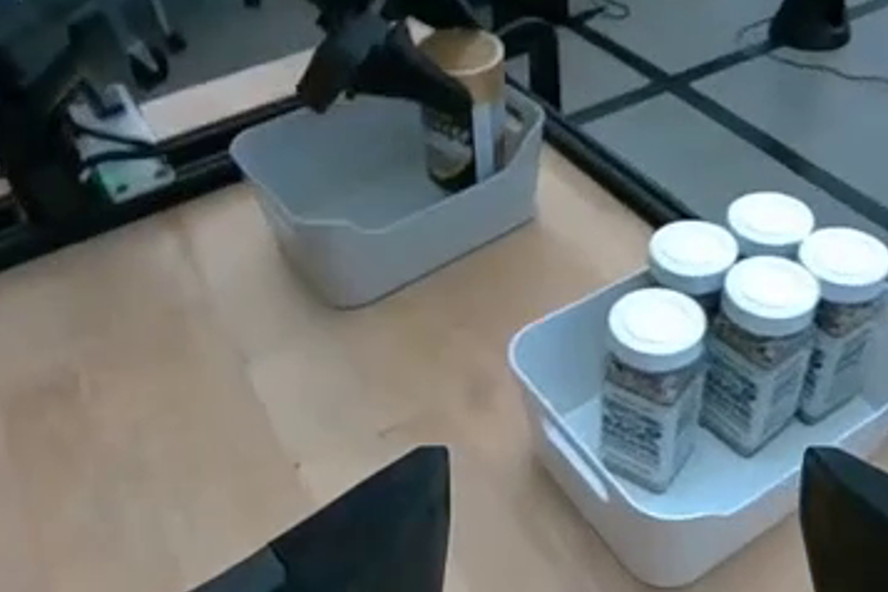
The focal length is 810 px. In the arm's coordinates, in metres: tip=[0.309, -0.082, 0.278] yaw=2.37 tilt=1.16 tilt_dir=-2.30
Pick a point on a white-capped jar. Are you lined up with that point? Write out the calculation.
White-capped jar: at (769, 292)
Going straight down, the gripper lands: below the image
Error right in the image ≈ 0.077 m
Error up in the image ≈ 0.227 m
Image right, in the arm's axes = (cos(yaw), sin(yaw)) = (cos(2.37), sin(2.37)) = (-0.717, 0.697)
Image up, in the arm's axes = (-sin(yaw), cos(yaw)) = (-0.697, -0.717)
Move = error right * image right + error up * image up = 0.077 * (-0.717, 0.697) + 0.227 * (-0.697, -0.717) = (-0.213, -0.109) m
New position = tip + move = (0.309, -0.082) + (-0.213, -0.109) = (0.096, -0.191) m
Length of the move = sqrt((-0.213)^2 + (-0.109)^2) = 0.239 m
Lined up (within 0.02 m)? 0.239 >= 0.02, so no
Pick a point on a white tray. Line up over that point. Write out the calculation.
White tray: at (675, 531)
Going straight down, the gripper lands: below the image
Error right in the image ≈ 0.021 m
Error up in the image ≈ 0.126 m
Image right, in the arm's axes = (cos(yaw), sin(yaw)) = (cos(2.37), sin(2.37)) = (-0.717, 0.697)
Image up, in the arm's axes = (-sin(yaw), cos(yaw)) = (-0.697, -0.717)
Move = error right * image right + error up * image up = 0.021 * (-0.717, 0.697) + 0.126 * (-0.697, -0.717) = (-0.103, -0.076) m
New position = tip + move = (0.309, -0.082) + (-0.103, -0.076) = (0.206, -0.158) m
Length of the move = sqrt((-0.103)^2 + (-0.076)^2) = 0.128 m
Lined up before the move (within 0.02 m)? 0.128 >= 0.02, so no
